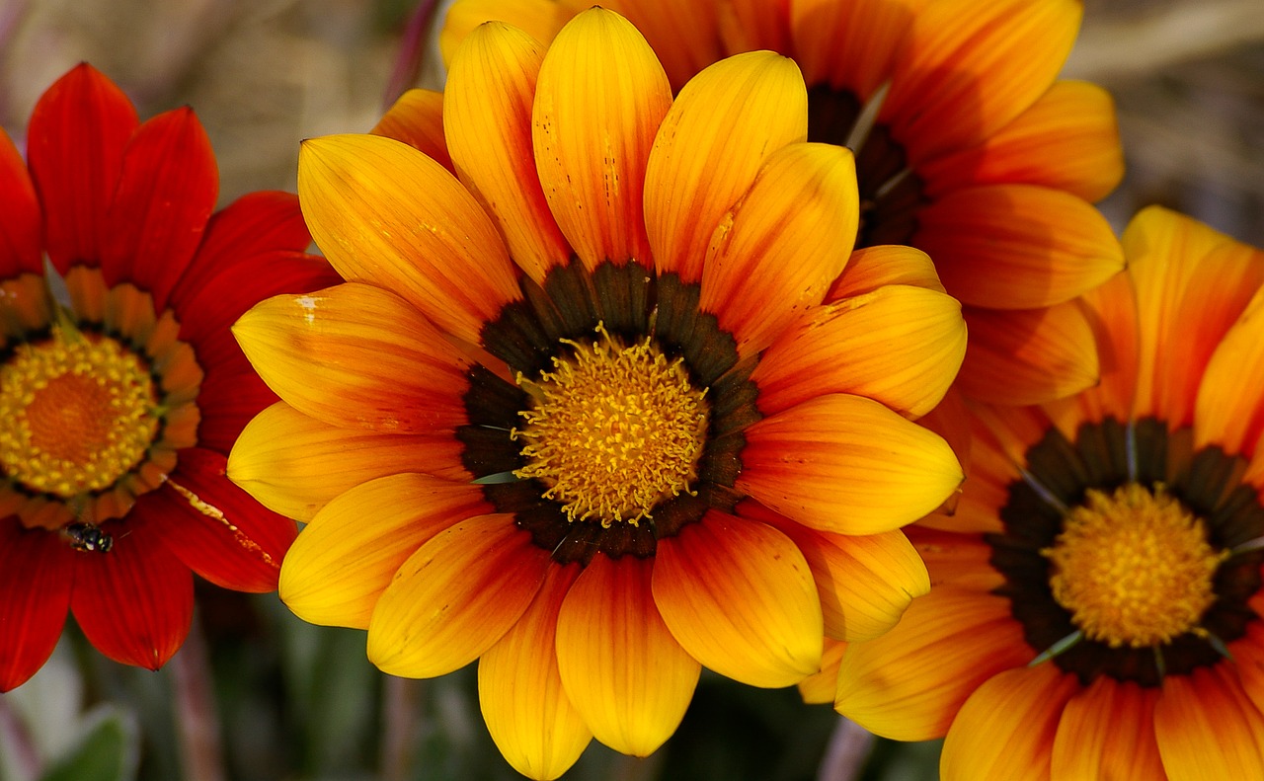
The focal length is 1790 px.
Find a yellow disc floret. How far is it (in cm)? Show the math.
Position in the image: (614, 429)
Edges: (546, 491), (685, 371)
Size in pixels = √((685 - 546)² + (491 - 371)²) = 184 px
Physical size ≈ 2.0 cm
Depth = focal length × physical size / size in pixels = 1790 × 2.0 / 184 = 19.5 cm
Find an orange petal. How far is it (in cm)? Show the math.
Position in the image: (502, 140)
Edges: (479, 27), (535, 279)
Size in pixels = √((535 - 479)² + (279 - 27)²) = 258 px
Physical size ≈ 2.6 cm
Depth = focal length × physical size / size in pixels = 1790 × 2.6 / 258 = 18.0 cm
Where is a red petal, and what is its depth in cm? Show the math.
Position in the image: (77, 159)
Edges: (64, 271), (85, 63)
Size in pixels = √((85 - 64)² + (271 - 63)²) = 209 px
Physical size ≈ 2.2 cm
Depth = focal length × physical size / size in pixels = 1790 × 2.2 / 209 = 18.8 cm
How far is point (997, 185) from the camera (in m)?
0.20
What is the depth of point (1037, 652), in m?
0.20
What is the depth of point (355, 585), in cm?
17.1
